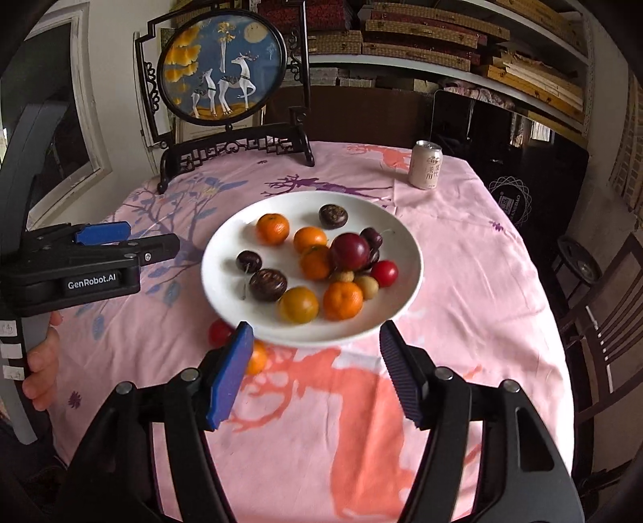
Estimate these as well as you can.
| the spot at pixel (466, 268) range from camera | 28.8 centimeters. |
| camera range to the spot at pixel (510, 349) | 19.5 centimeters. |
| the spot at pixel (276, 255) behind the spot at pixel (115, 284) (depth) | 21.9 centimeters. |
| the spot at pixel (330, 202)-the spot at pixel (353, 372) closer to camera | The spot at pixel (353, 372). |
